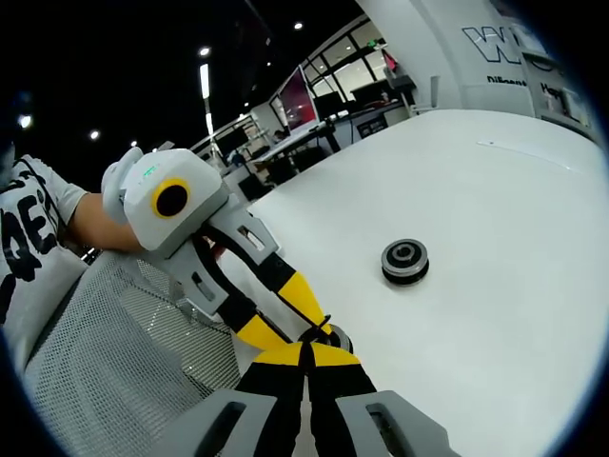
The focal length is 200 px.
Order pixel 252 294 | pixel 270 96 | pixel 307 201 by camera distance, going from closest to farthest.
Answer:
pixel 252 294 < pixel 307 201 < pixel 270 96

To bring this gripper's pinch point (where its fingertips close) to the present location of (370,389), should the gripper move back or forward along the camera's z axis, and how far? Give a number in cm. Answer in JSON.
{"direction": "back", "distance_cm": 6.8}

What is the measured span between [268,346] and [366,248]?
5.69 inches

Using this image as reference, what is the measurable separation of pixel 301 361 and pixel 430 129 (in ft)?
2.284

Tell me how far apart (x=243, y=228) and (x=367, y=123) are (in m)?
2.086

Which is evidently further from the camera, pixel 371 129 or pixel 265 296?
pixel 371 129

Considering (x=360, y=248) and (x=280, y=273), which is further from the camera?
(x=360, y=248)

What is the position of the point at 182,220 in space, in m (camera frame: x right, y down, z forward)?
(-0.087, -0.017, 0.122)

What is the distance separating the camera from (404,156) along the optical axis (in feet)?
1.227

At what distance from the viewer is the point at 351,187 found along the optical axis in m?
0.363

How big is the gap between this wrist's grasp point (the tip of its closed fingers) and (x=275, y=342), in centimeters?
2.5

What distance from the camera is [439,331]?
10.9 centimetres

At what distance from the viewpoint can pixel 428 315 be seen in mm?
123

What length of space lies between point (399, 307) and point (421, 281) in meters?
0.031

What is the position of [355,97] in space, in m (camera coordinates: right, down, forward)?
(0.784, -2.337, 2.507)

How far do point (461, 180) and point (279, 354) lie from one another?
315 millimetres

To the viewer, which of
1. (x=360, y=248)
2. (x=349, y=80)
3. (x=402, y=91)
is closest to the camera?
(x=360, y=248)

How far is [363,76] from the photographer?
2.461 m

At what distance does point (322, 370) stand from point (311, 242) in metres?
0.208

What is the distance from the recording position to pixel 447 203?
202 millimetres

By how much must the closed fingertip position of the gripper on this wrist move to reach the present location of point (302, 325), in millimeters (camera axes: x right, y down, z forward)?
(-8, 12, 48)

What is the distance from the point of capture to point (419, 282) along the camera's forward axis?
0.149m

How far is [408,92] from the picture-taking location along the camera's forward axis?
1.579 m

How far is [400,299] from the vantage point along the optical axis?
147 millimetres

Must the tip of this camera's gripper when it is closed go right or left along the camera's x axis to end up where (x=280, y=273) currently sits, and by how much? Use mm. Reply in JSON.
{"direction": "left", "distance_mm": 22}

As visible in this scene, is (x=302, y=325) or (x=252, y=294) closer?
(x=302, y=325)

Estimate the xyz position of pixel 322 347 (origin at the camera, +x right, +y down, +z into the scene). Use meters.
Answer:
(0.009, 0.055, 0.098)
